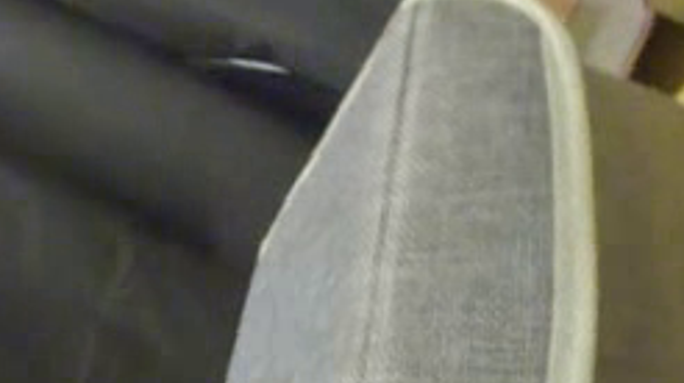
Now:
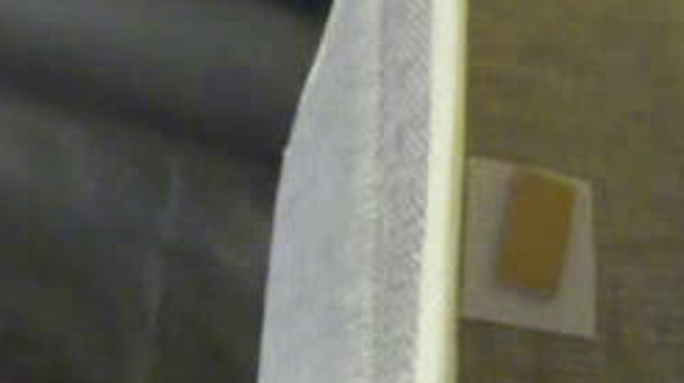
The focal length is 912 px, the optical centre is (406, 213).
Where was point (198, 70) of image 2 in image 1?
[156, 156]
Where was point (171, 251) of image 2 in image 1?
[102, 323]
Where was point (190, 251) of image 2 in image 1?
[125, 329]
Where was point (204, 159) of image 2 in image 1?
[151, 242]
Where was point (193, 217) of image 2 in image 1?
[134, 297]
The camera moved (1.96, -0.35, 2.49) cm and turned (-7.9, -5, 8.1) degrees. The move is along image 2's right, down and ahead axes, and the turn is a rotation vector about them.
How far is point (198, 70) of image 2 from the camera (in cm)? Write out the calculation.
In image 1: (156, 156)
Lens distortion: too large to triangulate
Estimated depth ≈ 100.9 cm
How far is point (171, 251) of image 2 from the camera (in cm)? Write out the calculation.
In image 1: (102, 323)
Lens distortion: too large to triangulate
Estimated depth ≈ 91.0 cm
